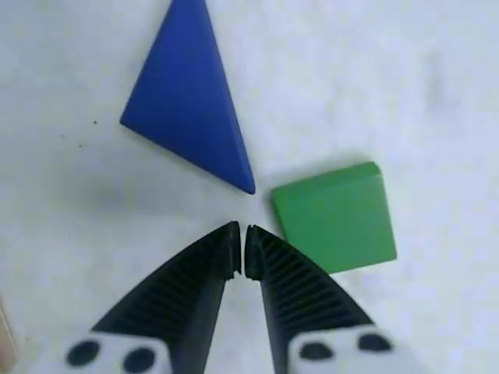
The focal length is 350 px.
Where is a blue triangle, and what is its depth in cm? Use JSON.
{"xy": [188, 102], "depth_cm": 10.2}
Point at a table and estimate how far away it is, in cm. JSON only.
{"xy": [405, 70], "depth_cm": 10.3}
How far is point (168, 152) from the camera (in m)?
0.117
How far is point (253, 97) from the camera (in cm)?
10.9
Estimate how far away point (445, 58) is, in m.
0.101
